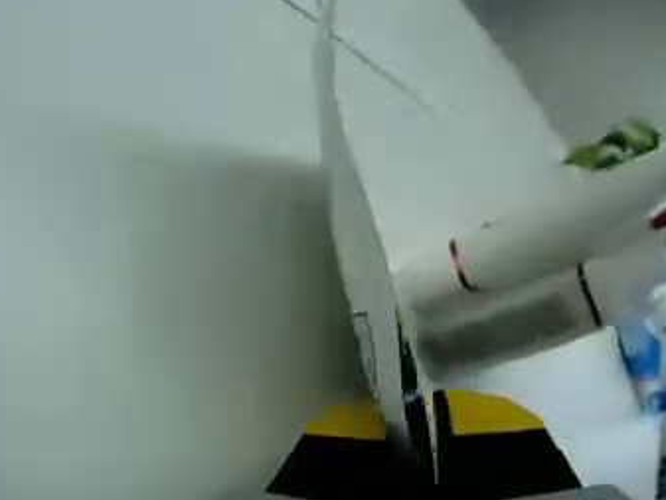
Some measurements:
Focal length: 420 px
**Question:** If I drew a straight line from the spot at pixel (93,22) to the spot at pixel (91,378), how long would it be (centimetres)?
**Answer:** Roughly 11.5 cm in a straight line.

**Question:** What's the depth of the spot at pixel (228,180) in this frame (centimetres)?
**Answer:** That's 14.7 cm.

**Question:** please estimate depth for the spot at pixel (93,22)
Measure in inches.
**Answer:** The depth is 4.6 in.

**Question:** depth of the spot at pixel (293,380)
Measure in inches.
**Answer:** Roughly 5.4 in from the viewpoint.

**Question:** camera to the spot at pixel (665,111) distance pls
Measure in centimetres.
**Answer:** Roughly 173.1 cm from the viewpoint.

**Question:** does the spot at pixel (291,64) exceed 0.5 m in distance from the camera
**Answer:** no

